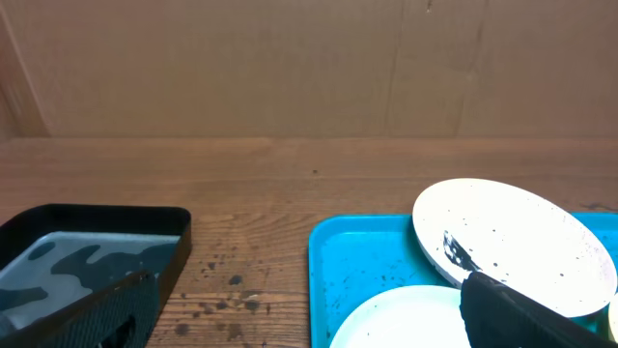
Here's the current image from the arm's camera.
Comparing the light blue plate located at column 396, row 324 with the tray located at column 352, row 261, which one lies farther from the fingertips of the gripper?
The tray
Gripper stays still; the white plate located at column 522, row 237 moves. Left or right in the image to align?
Left
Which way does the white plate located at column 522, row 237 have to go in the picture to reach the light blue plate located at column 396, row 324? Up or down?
Down
